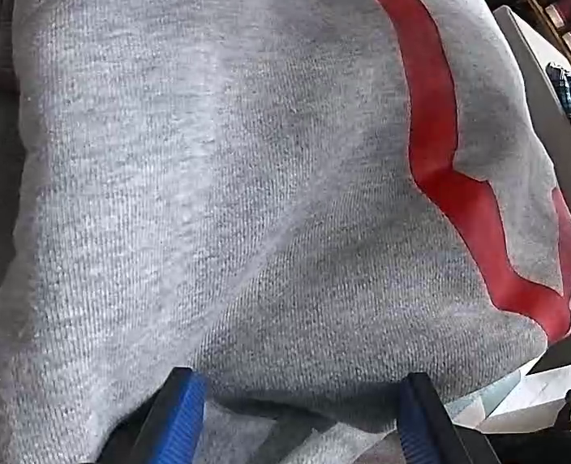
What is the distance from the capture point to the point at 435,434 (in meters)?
0.09

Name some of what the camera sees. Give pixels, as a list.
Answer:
- folded grey hoodie [216,129]

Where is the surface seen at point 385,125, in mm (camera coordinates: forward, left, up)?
(143, -29, 31)

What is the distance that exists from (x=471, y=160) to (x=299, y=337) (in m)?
0.08

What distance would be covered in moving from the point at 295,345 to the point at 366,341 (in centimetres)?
1.8

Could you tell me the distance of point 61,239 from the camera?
8.1cm

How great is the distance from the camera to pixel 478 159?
153 mm

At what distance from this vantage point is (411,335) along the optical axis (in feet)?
0.41

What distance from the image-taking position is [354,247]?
0.13 m

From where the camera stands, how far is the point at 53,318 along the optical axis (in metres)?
0.08

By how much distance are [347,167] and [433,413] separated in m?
0.07

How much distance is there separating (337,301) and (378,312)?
0.01 m

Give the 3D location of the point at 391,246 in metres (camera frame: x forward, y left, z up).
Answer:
(0.133, -0.029, -0.004)

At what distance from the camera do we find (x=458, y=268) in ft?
0.45

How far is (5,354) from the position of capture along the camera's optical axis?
0.08 meters
